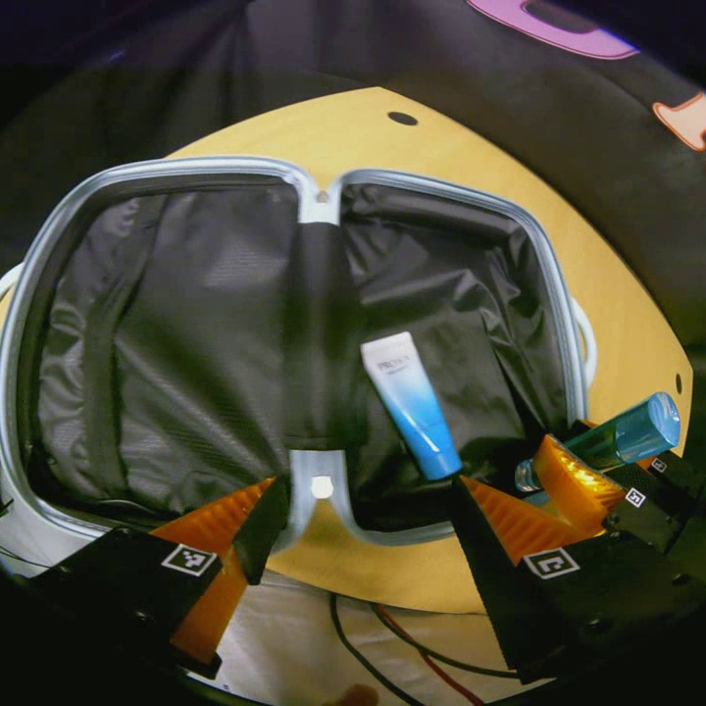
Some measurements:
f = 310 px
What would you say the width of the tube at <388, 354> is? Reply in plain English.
3.7 cm or so.
